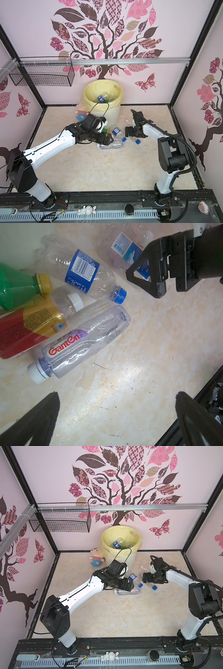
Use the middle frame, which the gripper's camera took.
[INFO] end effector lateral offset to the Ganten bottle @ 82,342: left by 51 mm
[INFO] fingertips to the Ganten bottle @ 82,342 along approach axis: 109 mm
